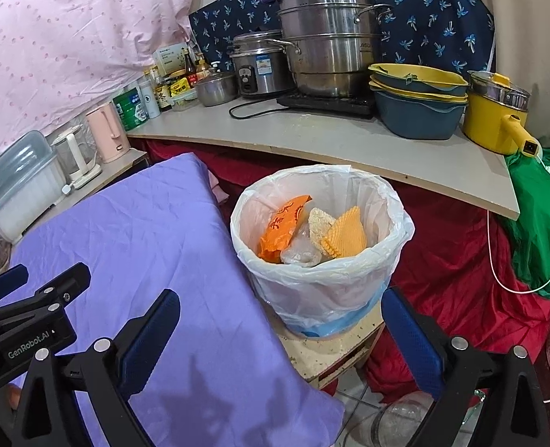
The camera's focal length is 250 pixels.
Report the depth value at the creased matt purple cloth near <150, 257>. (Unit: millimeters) 366mm.
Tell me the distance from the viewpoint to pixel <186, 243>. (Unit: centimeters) 38.1cm.
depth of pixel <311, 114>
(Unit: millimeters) 628mm.
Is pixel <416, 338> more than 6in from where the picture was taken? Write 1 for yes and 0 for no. 0
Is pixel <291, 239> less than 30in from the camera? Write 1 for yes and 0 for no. 1
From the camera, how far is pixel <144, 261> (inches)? 14.1in.
